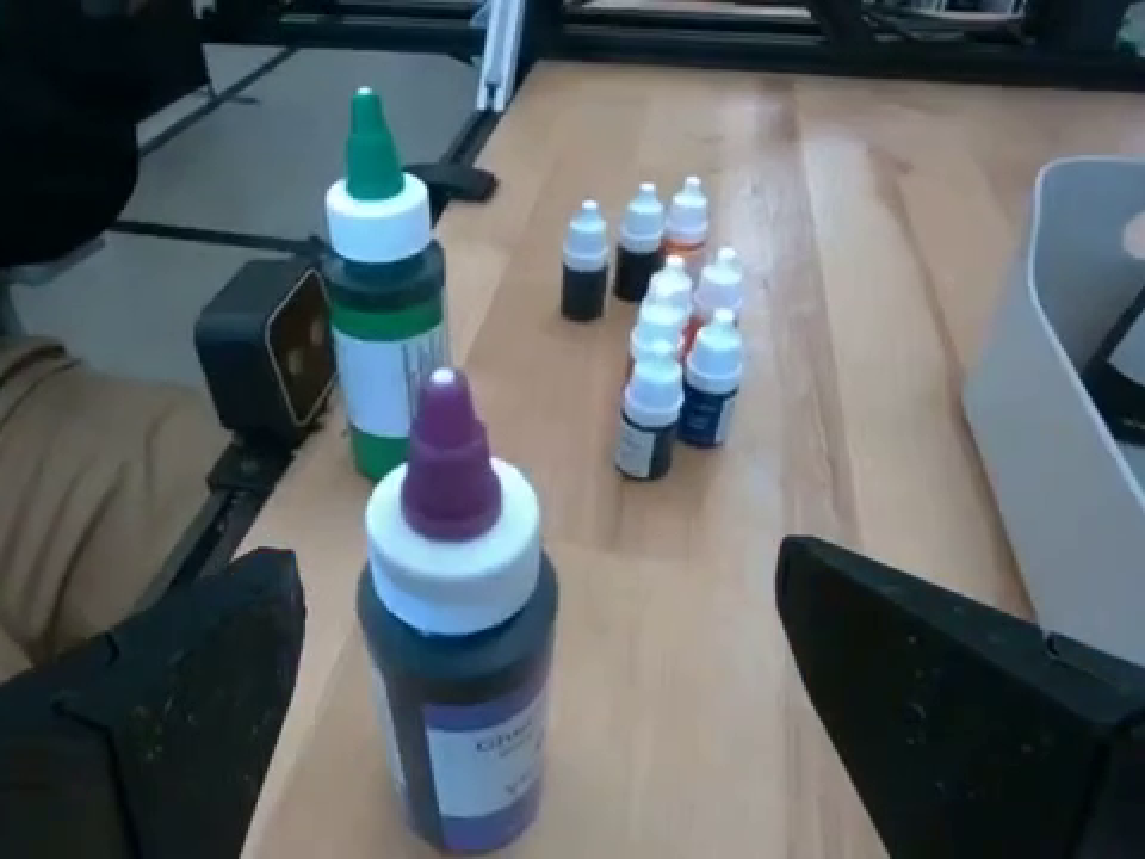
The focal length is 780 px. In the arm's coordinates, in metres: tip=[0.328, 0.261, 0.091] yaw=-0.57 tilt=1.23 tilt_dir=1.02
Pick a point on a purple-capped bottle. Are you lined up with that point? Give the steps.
Purple-capped bottle: pixel (456, 626)
Going straight down, the gripper lands at: (548, 676)
Gap right in the image ≈ -0.014 m
Gap up in the image ≈ 0.002 m
Image right, in the arm's axes = (cos(yaw), sin(yaw)) = (cos(-0.57), sin(-0.57)) = (0.842, -0.540)
Image up, in the arm's axes = (-sin(yaw), cos(yaw)) = (0.540, 0.842)
Move = gap right × image right + gap up × image up = -0.014 × (0.842, -0.540) + 0.002 × (0.540, 0.842) = (-0.011, 0.009) m
Target = tip + move = (0.328, 0.261) + (-0.011, 0.009) = (0.317, 0.270) m
Length of the move = √((-0.011)² + 0.009²) = 0.014 m
Lined up (within 0.02 m)? 0.014 < 0.02, so yes
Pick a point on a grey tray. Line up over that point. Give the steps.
Grey tray: pixel (1088, 430)
Going straight down, the gripper lands at: (548, 676)
Gap right in the image ≈ 0.137 m
Gap up in the image ≈ 0.074 m
Image right, in the arm's axes = (cos(yaw), sin(yaw)) = (cos(-0.57), sin(-0.57)) = (0.842, -0.540)
Image up, in the arm's axes = (-sin(yaw), cos(yaw)) = (0.540, 0.842)
Move = gap right × image right + gap up × image up = 0.137 × (0.842, -0.540) + 0.074 × (0.540, 0.842) = (0.155, -0.012) m
Target = tip + move = (0.328, 0.261) + (0.155, -0.012) = (0.483, 0.249) m
Length of the move = √(0.155² + (-0.012)²) = 0.155 m
Lined up before moving (within 0.02 m)? 0.155 ≥ 0.02, so no
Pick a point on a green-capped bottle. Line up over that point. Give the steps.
Green-capped bottle: pixel (385, 285)
Going straight down, the gripper lands at: (548, 676)
Gap right in the image ≈ -0.035 m
Gap up in the image ≈ 0.114 m
Image right, in the arm's axes = (cos(yaw), sin(yaw)) = (cos(-0.57), sin(-0.57)) = (0.842, -0.540)
Image up, in the arm's axes = (-sin(yaw), cos(yaw)) = (0.540, 0.842)
Move = gap right × image right + gap up × image up = -0.035 × (0.842, -0.540) + 0.114 × (0.540, 0.842) = (0.032, 0.115) m
Target = tip + move = (0.328, 0.261) + (0.032, 0.115) = (0.360, 0.376) m
Length of the move = √(0.032² + 0.115²) = 0.119 m
Lined up before moving (within 0.02 m)? 0.119 ≥ 0.02, so no
